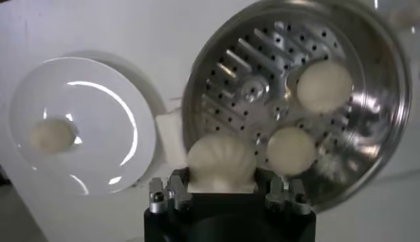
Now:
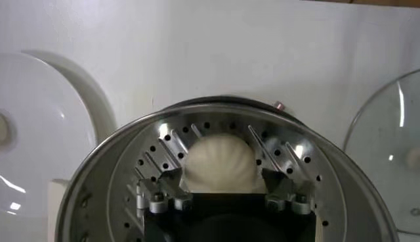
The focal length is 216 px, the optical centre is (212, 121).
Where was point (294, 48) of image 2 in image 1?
out of view
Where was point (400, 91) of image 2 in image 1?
out of view
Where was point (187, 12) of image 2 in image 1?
out of view
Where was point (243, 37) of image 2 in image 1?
out of view
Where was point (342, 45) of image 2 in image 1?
out of view
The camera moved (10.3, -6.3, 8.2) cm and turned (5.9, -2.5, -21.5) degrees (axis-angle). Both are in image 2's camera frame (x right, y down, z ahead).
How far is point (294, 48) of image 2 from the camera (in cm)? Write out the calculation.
Same point in image 1: out of view, so can't triangulate
Depth ≈ 34.8 cm
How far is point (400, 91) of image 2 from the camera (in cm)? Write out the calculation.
Same point in image 1: out of view, so can't triangulate
Depth ≈ 34.2 cm
